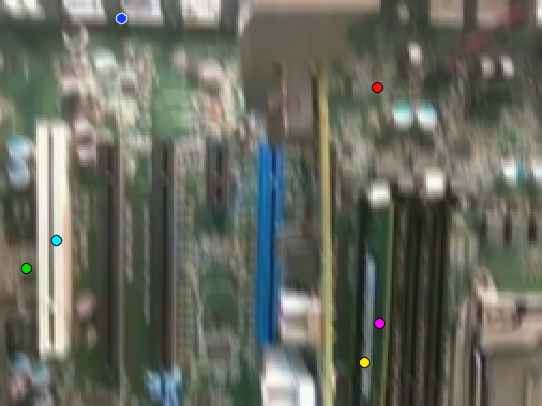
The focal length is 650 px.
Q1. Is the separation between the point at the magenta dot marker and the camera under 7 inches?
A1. No.

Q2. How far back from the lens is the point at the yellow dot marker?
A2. ~9.6 inches.

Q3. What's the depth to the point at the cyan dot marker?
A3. ~9.3 inches.

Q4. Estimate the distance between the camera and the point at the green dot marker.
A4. ~9.7 inches.

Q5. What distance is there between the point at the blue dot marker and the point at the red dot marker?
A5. ~4.0 inches.

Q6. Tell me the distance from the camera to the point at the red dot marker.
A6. ~10.3 inches.

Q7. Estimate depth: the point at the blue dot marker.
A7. ~9.6 inches.

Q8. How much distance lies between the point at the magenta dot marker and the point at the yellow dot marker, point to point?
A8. ~0.8 inches.

